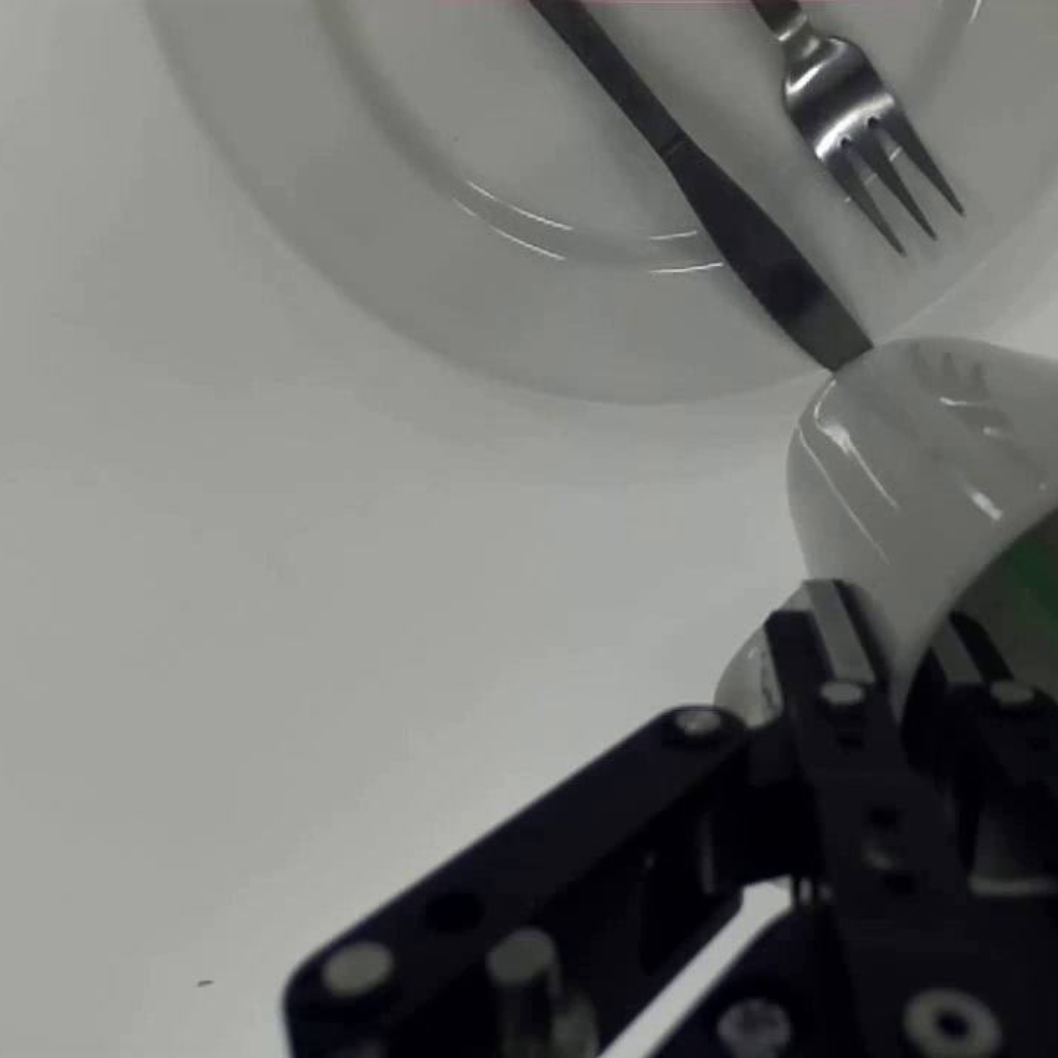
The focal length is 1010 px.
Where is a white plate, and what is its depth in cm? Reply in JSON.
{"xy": [440, 159], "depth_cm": 28.7}
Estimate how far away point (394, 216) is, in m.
0.29
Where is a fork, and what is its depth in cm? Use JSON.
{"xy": [838, 97], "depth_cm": 27.7}
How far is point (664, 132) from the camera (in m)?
0.28
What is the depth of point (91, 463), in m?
0.34
